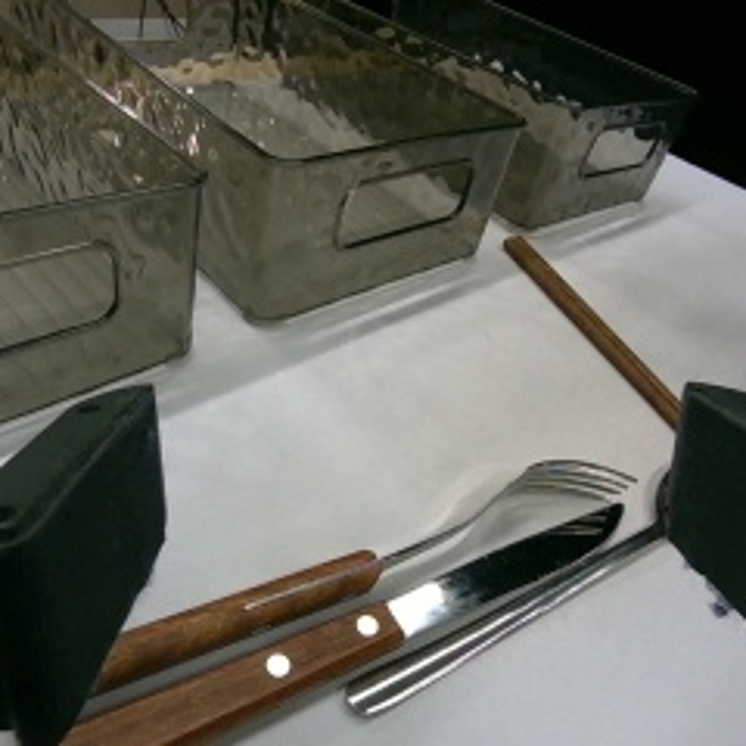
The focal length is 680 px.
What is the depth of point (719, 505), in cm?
8.6
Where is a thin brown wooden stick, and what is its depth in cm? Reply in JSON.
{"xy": [539, 271], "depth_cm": 36.7}
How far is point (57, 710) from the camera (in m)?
0.070
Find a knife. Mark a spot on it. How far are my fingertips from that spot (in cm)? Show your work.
Where the fingertips would meet: at (420, 418), depth ≈ 11.4 cm
Knife: at (191, 710), depth ≈ 16.0 cm
Forward = object depth − fingertip depth = 16.0 − 11.4 = 4.6 cm
Right of the fingertips ≈ -5.1 cm
Down from the fingertips ≈ 7.3 cm
Straight-line distance = √(forward² + right² + down²) = √(4.6² + (-5.1)² + 7.3²) = 10.0 cm
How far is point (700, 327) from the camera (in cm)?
36.5
